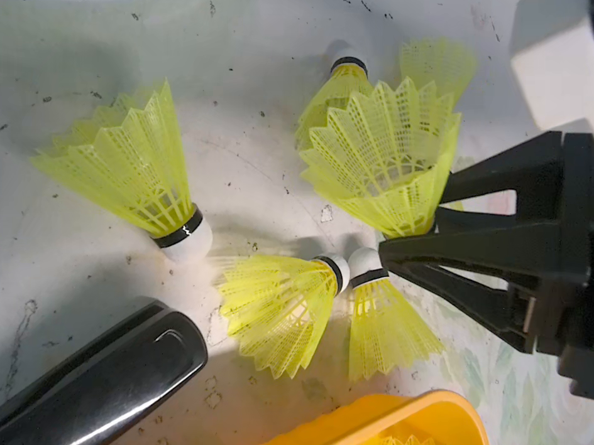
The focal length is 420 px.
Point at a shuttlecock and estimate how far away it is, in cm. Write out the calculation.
Location: (278, 291)
Edges: (225, 278), (326, 325)
Apparent size = √((326 - 225)² + (325 - 278)²) = 111 px
Real size ≈ 6.0 cm
Distance = focal length · real size / apparent size = 420 · 6.0 / 111 = 22.7 cm
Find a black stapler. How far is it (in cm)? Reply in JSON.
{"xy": [102, 390], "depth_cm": 16.3}
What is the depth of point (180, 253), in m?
0.216
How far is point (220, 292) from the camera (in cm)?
23.7
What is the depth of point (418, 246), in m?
0.176
